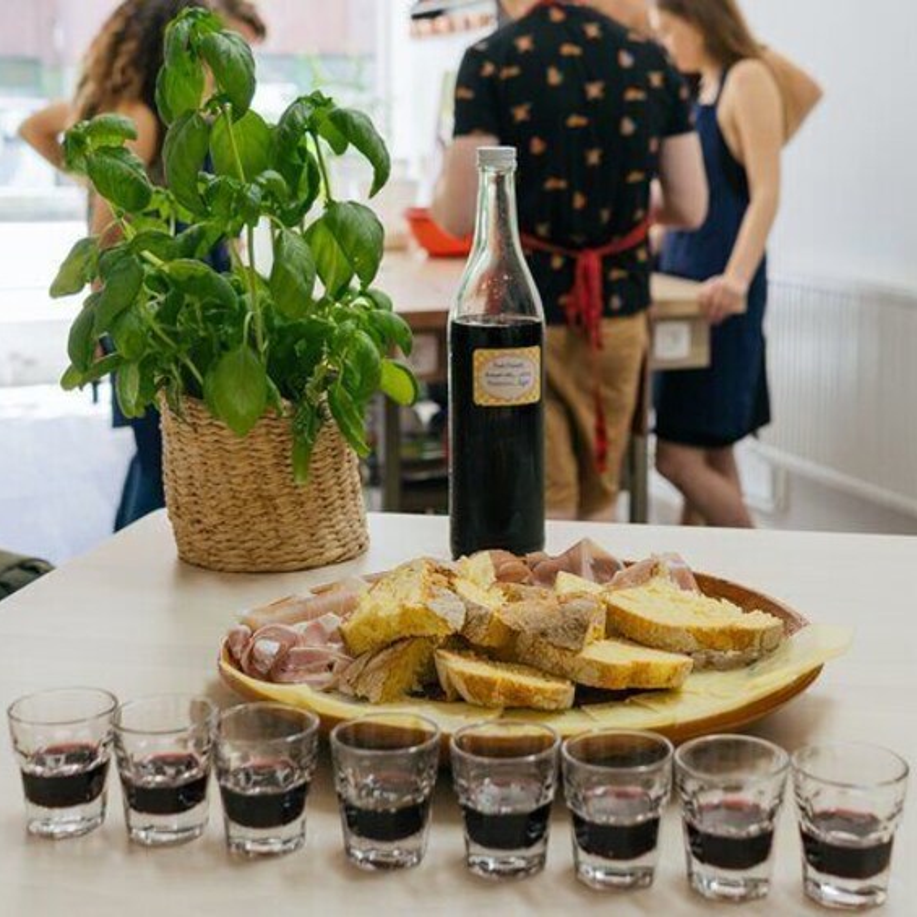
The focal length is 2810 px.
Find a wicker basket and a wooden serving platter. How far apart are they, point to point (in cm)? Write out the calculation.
Wicker basket: pixel (258, 495), depth ≈ 210.4 cm
Wooden serving platter: pixel (628, 710), depth ≈ 173.0 cm
Difference across the image ≈ 29.6 cm
Depth difference = 210.4 − 173.0 = 37.4 cm
Total distance = √(difference across the image² + depth difference²) = √(29.6² + 37.4²) = 47.7 cm
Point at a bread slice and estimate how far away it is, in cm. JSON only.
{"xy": [688, 620], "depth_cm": 180.6}
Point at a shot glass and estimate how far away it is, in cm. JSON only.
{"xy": [848, 822], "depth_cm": 155.3}
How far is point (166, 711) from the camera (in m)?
1.636
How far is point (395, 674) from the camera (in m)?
1.751
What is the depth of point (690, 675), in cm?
179.5
